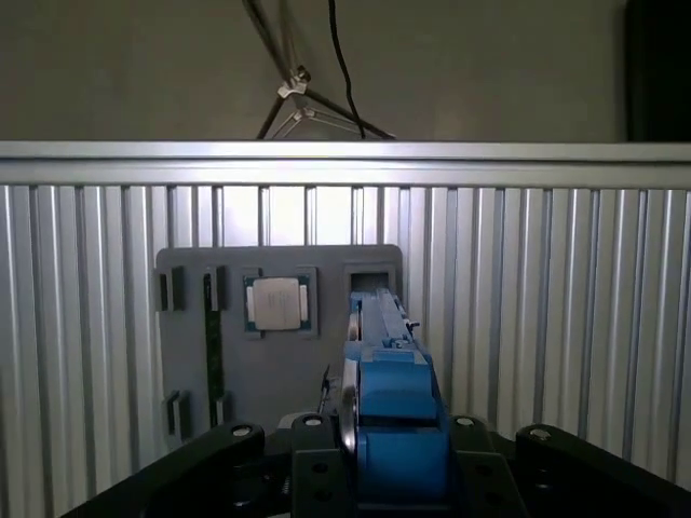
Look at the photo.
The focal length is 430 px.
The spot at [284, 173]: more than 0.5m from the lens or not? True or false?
False.
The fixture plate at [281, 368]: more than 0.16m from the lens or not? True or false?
True.
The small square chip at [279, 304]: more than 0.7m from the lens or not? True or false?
False.
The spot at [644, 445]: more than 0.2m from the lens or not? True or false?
True.
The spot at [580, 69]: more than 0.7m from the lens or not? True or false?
True.
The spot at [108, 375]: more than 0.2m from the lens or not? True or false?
True.
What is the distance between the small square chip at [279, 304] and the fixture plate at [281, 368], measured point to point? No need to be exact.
Roughly 0.06m.
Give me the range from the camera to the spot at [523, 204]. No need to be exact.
0.36m or so.
